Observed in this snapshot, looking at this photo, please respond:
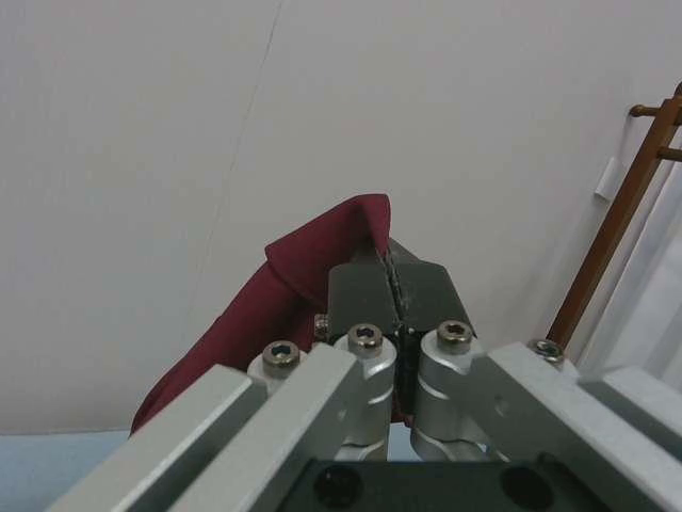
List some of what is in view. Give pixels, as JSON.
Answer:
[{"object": "red cloth", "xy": [305, 272]}]

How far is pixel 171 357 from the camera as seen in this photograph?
57.7 cm
